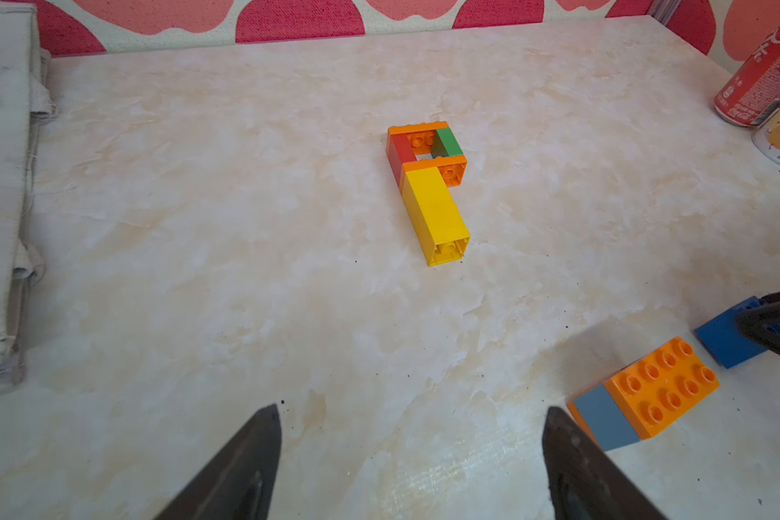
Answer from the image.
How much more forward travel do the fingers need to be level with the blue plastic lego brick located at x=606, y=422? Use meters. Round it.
That'd be 0.08 m.
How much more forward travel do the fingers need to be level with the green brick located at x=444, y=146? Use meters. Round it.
That'd be 0.29 m.
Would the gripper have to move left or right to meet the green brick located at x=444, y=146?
I'm going with right.
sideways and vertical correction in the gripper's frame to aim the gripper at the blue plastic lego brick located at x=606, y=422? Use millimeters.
Shift 122 mm to the right and 120 mm down.
